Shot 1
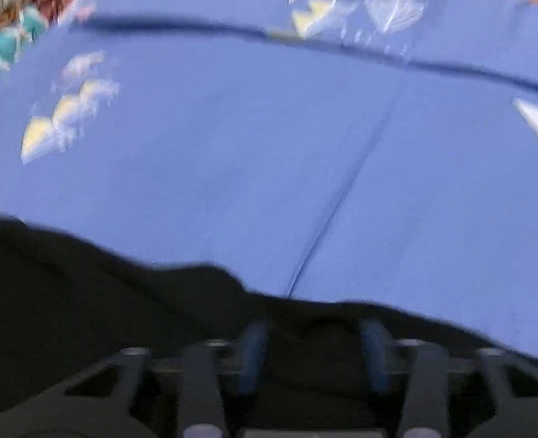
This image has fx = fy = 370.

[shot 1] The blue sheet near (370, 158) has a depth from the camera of 301 millimeters.
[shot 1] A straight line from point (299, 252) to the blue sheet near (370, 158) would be 110 millimeters long.
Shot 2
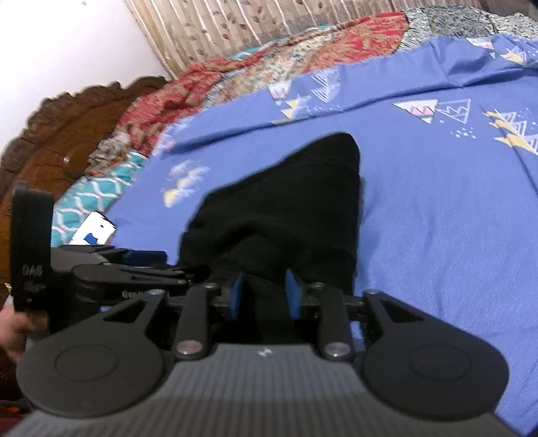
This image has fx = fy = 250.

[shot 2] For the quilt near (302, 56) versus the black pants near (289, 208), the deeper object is the quilt.
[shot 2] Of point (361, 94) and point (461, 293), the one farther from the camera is point (361, 94).
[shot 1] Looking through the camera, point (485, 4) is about 355 millimeters away.
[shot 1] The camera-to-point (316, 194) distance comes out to 284 millimeters.
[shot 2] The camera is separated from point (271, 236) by 162 millimeters.
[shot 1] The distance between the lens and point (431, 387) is 67 millimeters.
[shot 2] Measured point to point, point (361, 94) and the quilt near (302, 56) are 266 millimeters apart.
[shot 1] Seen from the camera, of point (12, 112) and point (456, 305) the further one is point (12, 112).
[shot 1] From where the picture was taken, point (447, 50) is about 353 millimeters away.
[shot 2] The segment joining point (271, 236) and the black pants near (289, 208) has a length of 26 millimeters.
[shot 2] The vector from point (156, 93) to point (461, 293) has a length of 1365 millimeters.
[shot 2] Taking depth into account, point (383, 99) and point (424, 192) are 296 millimeters apart.
